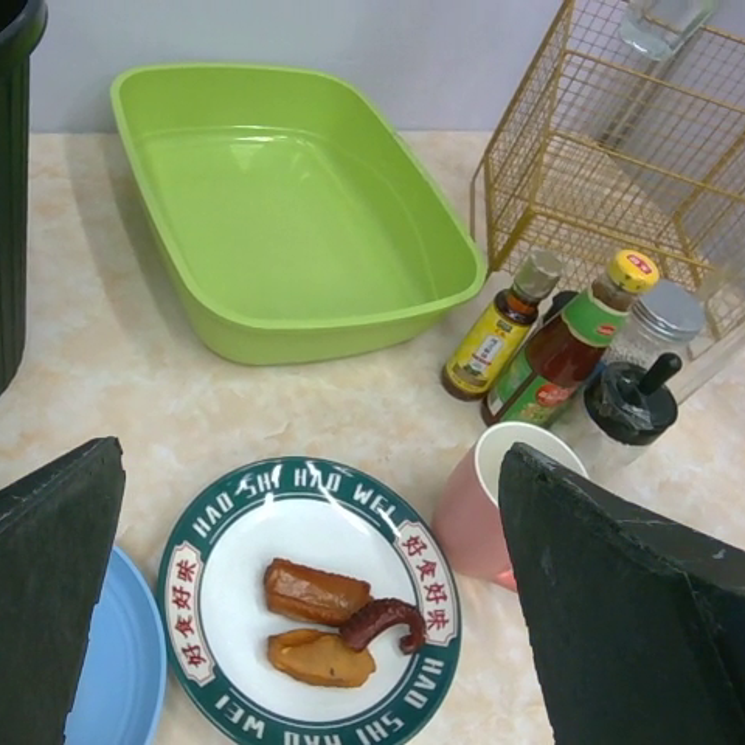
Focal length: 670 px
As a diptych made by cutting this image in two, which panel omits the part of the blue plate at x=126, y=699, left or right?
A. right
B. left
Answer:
A. right
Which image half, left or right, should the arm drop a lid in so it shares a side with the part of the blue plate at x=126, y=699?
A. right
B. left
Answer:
B. left
